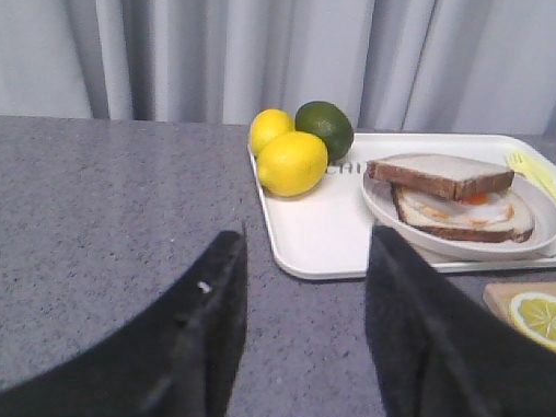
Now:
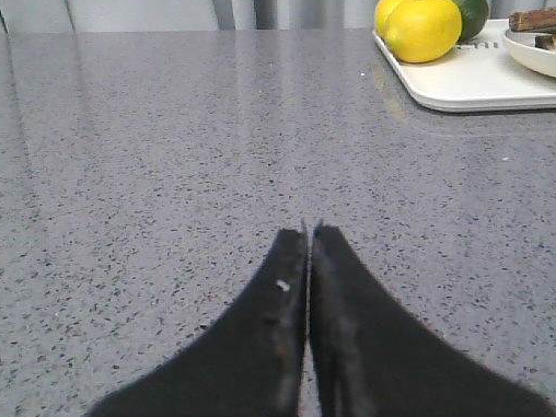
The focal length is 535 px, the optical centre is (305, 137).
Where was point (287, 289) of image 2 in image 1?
on the gripper
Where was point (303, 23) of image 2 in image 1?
[182, 112]
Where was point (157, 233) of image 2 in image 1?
out of view
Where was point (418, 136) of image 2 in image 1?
[274, 320]
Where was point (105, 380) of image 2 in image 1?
out of view
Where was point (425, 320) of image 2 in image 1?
out of view
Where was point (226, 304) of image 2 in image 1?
out of view
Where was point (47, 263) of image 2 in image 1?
out of view
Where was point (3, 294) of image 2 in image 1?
out of view
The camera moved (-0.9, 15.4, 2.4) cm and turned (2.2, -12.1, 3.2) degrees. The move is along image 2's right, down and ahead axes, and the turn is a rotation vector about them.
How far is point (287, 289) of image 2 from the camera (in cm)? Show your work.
Match in image 1: it moves with the camera, so can't triangulate
Depth by eye: about 9.1 cm
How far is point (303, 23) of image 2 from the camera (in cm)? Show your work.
Match in image 1: (182, 112)
Lens distortion: small
With the camera's turn undone = (182, 112) rotated by (-2.2, 12.1, -3.2) degrees = (296, 137)
Parallax in y = 137 - 23 = 114 px
Pixels from centre = 137 - 137 = 0 px
Depth = (focal length * move down - pixels from centre * move ahead) / parallax = (535 * 15.4 - 0 * 2.4) / 114 = (8239 - 0) / 114 = 8239 / 114 = 72.3 cm
